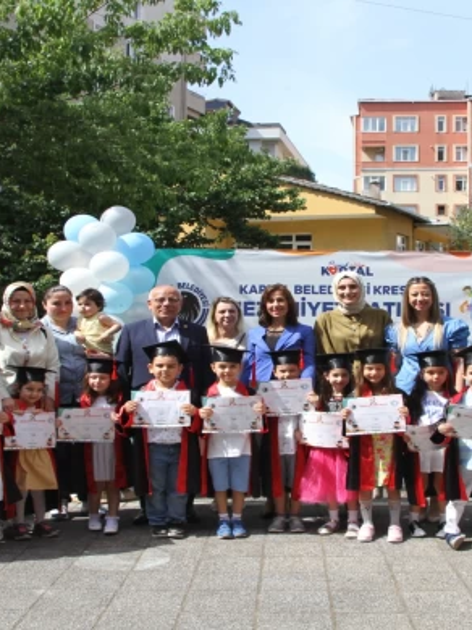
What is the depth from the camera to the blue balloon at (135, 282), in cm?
788.3
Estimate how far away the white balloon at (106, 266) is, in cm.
757.8
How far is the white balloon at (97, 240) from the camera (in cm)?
774.6
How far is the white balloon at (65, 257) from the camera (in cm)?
775.8
